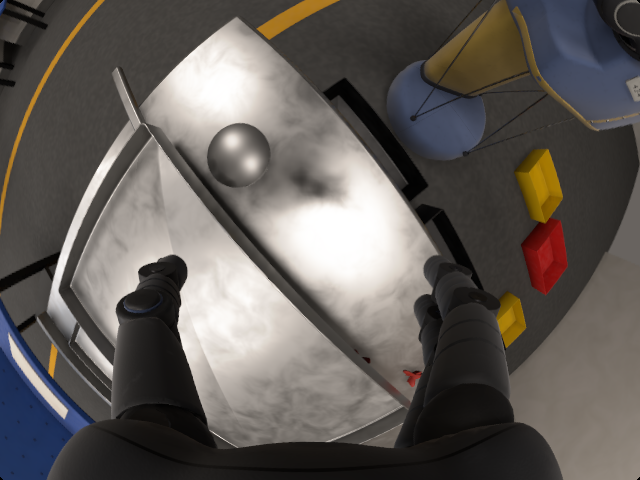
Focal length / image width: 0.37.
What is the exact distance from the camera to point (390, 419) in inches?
15.58

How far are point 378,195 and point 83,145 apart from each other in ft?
6.450

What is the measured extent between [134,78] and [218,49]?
54.16 inches

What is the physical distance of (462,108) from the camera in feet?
3.016

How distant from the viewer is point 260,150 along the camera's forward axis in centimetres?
32.5

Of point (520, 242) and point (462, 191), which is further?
point (520, 242)

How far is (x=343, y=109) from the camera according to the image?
85.7 centimetres

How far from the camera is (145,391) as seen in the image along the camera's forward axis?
0.131 feet

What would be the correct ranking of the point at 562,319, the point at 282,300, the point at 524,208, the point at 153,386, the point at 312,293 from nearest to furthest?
the point at 153,386 → the point at 282,300 → the point at 312,293 → the point at 524,208 → the point at 562,319

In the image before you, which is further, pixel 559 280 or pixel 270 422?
pixel 559 280

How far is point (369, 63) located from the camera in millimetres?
1027

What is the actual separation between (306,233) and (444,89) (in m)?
1.059

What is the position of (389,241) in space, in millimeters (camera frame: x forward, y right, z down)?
(387, 116, 2)

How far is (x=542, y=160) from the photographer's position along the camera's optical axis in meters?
1.135

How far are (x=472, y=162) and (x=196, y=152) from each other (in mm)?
1438

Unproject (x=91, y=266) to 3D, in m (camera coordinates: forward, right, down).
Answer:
(0.333, -0.472, 0.055)

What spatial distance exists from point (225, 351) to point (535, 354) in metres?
3.049

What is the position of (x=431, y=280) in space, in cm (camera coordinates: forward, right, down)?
(13.6, 6.9, 2.5)

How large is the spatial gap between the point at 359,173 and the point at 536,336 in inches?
109.62

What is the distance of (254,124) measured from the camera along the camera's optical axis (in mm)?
330

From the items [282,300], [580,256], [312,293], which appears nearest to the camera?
[282,300]

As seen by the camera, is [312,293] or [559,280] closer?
[312,293]

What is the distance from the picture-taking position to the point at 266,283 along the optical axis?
1.118 ft
